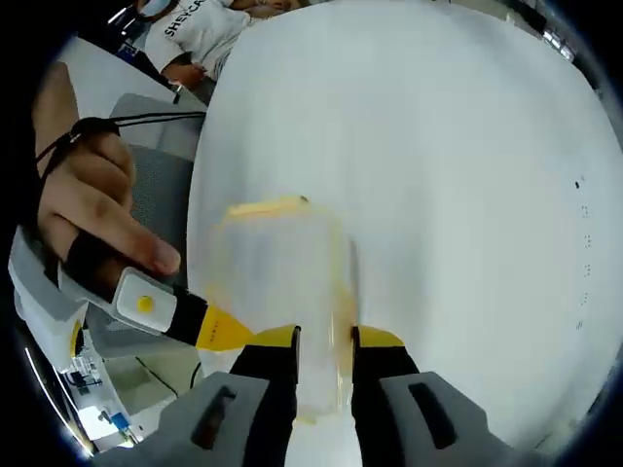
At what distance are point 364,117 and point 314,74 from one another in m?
0.109

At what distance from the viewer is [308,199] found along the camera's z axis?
8.26 inches

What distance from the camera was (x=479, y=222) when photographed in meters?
0.160

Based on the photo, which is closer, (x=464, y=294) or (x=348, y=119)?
(x=464, y=294)

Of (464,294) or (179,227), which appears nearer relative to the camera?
(464,294)

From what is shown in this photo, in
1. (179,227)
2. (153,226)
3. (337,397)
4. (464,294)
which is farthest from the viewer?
(179,227)

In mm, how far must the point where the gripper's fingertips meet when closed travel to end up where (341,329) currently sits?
76

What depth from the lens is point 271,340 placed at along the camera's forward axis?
0.089 metres

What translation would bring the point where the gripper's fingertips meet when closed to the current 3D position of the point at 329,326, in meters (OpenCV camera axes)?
(-0.001, 0.036, 0.069)

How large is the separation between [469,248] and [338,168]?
6.14 inches

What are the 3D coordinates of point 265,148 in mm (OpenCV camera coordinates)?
(-66, -108, 230)

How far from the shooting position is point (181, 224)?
1.012 ft

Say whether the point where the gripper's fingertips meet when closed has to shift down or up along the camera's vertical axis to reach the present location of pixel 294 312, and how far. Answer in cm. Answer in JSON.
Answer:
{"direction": "down", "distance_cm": 2.5}

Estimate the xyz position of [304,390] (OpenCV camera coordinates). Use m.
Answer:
(-0.018, 0.187, 0.200)

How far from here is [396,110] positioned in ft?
0.616

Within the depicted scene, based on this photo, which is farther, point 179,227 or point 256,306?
point 179,227

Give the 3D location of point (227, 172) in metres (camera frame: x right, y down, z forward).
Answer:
(-0.121, -0.085, 0.245)

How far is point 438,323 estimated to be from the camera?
16.6cm

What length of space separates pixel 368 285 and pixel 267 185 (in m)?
0.153

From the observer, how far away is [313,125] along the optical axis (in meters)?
0.213

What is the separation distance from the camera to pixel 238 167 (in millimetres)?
240

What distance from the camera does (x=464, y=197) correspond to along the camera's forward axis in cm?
16.5

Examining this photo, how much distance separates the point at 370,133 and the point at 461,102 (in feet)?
0.438

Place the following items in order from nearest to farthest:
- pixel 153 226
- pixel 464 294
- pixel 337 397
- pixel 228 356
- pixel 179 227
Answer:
pixel 464 294, pixel 337 397, pixel 228 356, pixel 153 226, pixel 179 227

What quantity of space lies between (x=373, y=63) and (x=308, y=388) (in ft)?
1.394

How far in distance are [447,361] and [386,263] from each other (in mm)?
133

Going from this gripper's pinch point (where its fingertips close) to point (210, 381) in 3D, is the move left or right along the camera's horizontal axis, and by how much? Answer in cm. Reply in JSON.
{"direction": "left", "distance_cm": 4.9}
